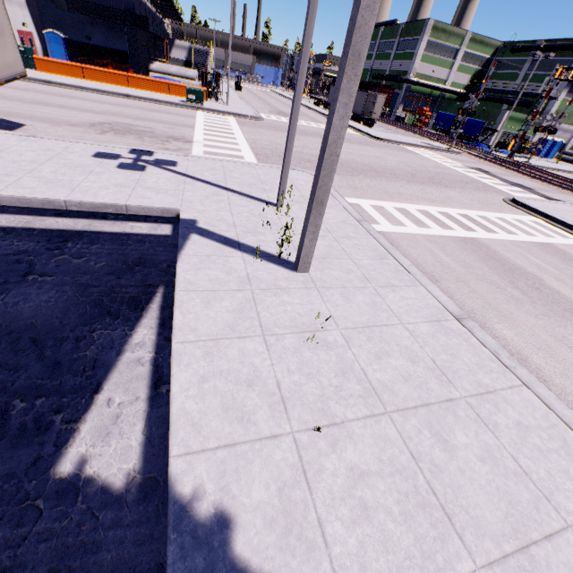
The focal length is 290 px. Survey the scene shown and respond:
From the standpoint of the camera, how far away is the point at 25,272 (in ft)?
17.5

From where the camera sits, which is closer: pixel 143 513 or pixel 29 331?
pixel 143 513

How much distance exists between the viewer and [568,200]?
769 inches

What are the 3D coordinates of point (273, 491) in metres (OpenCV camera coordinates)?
(-0.12, 1.91, 2.66)

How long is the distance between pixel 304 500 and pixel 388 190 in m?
13.3

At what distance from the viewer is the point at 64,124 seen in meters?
12.6

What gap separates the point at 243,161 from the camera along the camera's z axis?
38.8 ft

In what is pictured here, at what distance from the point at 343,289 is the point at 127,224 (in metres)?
5.55

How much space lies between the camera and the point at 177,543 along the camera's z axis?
227cm

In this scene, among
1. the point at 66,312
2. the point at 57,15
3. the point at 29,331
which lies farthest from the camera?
the point at 57,15

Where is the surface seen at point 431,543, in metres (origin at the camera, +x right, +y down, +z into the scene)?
(1.30, 2.30, 2.56)

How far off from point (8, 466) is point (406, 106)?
68333 millimetres

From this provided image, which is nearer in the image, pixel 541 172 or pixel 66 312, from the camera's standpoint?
pixel 66 312

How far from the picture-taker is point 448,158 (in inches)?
1037

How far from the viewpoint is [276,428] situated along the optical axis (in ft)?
10.3

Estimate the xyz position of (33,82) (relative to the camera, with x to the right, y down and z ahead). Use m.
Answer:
(-17.52, -14.11, 19.84)

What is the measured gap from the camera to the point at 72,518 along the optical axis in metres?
2.96

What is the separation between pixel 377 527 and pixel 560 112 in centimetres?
6687

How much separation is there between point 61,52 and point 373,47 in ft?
204

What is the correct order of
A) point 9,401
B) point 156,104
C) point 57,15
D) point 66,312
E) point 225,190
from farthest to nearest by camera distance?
point 57,15 → point 156,104 → point 225,190 → point 66,312 → point 9,401

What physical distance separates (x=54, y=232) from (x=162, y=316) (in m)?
3.62

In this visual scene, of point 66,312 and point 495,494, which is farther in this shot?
point 66,312

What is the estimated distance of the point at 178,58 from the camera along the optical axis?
48594 millimetres
